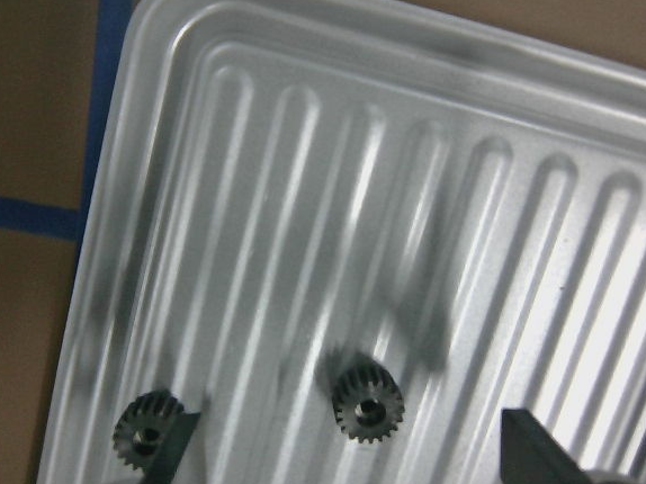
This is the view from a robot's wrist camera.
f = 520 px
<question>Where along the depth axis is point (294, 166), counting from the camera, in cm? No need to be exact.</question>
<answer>16 cm</answer>
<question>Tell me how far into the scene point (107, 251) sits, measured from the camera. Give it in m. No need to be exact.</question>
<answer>0.15 m</answer>
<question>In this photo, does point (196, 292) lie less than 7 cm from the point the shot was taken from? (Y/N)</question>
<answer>N</answer>
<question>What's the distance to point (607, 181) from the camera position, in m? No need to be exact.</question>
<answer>0.16 m</answer>
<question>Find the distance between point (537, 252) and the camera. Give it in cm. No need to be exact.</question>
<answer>16 cm</answer>
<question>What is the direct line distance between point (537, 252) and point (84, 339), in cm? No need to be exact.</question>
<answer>14 cm</answer>
